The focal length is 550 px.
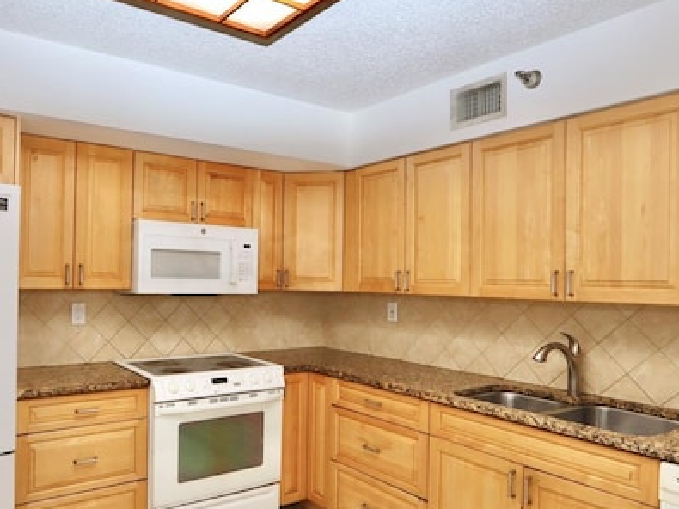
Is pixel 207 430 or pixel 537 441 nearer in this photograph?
pixel 537 441

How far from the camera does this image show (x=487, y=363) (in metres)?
2.97

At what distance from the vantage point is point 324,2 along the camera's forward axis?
1.40m

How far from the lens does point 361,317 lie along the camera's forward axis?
146 inches

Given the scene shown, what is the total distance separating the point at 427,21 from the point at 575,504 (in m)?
1.87

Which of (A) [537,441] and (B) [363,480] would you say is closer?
(A) [537,441]

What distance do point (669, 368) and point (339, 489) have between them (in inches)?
65.1

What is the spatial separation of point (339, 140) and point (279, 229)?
64cm

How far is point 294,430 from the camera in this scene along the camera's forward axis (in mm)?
3096

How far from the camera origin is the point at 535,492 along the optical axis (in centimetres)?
210

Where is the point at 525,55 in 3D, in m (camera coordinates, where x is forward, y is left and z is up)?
(2.56, -0.79, 0.86)

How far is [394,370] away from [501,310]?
64 cm

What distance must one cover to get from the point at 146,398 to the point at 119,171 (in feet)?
3.84

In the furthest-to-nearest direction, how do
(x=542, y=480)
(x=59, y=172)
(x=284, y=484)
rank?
1. (x=284, y=484)
2. (x=59, y=172)
3. (x=542, y=480)

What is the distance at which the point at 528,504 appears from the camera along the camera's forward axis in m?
2.11

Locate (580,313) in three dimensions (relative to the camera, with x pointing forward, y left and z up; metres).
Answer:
(2.65, -1.08, -0.28)

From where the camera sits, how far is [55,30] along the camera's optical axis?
218cm

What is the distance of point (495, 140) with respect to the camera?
266 cm

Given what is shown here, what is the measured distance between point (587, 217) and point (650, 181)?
0.25 meters

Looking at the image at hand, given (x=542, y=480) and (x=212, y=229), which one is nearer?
(x=542, y=480)

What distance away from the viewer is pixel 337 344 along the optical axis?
3.87m

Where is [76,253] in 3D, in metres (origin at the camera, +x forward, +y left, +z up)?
(2.58, 1.31, 0.01)

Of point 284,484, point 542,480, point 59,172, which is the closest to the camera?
point 542,480
